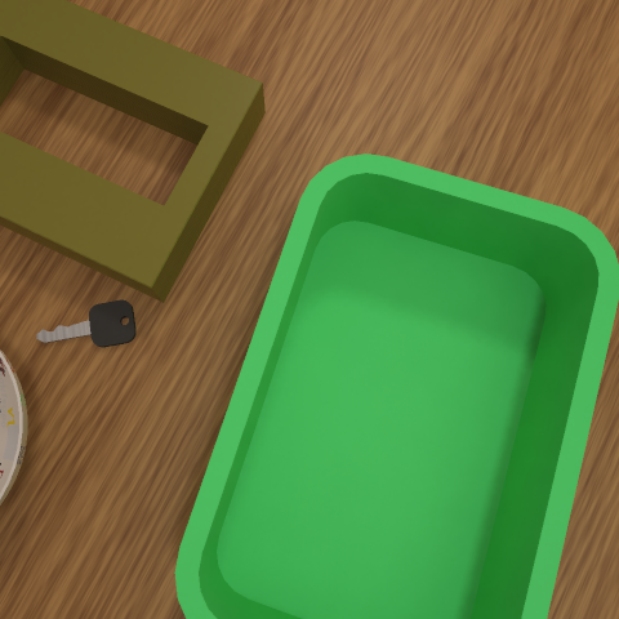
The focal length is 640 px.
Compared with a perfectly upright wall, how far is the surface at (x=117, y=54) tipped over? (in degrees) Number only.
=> 90
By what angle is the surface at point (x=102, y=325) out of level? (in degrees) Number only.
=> 0
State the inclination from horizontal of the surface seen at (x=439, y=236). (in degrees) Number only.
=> 89
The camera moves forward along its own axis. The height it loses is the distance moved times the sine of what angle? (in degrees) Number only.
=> 77
